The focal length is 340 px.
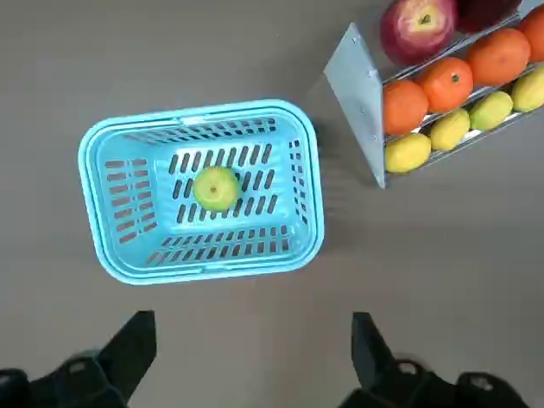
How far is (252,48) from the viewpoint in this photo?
1.962 ft

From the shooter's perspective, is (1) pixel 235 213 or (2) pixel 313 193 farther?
(1) pixel 235 213

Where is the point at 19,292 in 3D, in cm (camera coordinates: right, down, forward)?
(-51.0, 17.9, 67.0)

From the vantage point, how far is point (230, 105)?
1.447 ft

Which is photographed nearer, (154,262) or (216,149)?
(154,262)

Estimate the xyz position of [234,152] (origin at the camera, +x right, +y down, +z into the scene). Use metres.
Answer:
(-0.070, -0.095, 0.624)

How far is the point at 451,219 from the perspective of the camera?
2.077ft

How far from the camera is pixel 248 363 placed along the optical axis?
2.240ft

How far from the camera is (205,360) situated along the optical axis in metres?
0.683

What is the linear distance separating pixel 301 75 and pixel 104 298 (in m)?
0.578

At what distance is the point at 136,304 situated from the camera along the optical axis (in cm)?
66.9

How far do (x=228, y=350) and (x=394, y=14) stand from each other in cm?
63.6

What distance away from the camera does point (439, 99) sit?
0.468 m

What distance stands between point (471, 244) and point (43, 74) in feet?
2.828

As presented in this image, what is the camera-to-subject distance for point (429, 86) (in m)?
0.464

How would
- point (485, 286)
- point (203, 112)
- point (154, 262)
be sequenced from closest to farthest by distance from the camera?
1. point (203, 112)
2. point (154, 262)
3. point (485, 286)

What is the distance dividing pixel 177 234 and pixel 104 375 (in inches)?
21.91
